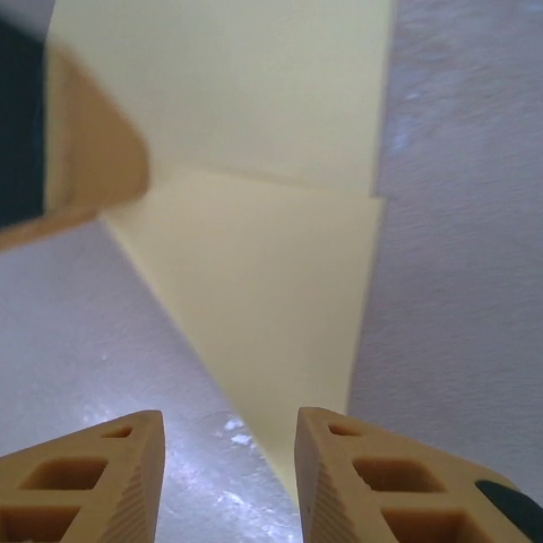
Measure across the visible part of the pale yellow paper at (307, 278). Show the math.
Real span ~ 6.5 cm
Edge pixels: (198, 353), (375, 232)
Span in pixels = sqrt((375 - 198)**2 + (353 - 232)**2) = 214 px
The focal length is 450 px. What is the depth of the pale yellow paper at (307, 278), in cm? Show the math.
Distance = focal length * real span / span in pixels = 450 * 6.5 / 214 = 13.7 cm
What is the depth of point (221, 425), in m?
0.138
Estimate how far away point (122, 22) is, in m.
0.157
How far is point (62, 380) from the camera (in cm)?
15.6
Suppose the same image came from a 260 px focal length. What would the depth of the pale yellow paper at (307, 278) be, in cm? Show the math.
Distance = focal length * real span / span in pixels = 260 * 6.5 / 214 = 7.9 cm
